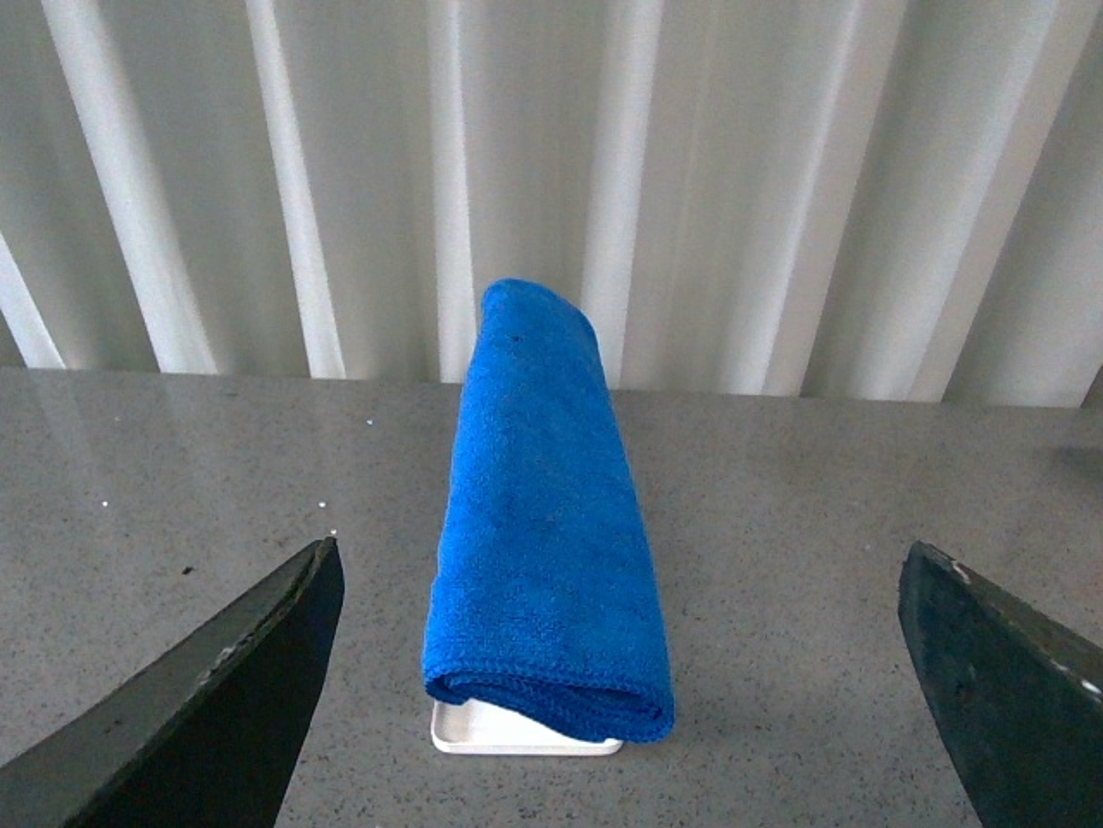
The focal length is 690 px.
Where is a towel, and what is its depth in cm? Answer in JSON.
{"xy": [543, 520], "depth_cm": 33.0}
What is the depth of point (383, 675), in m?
0.412
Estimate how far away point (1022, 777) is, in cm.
7.7
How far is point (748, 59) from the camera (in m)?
0.581
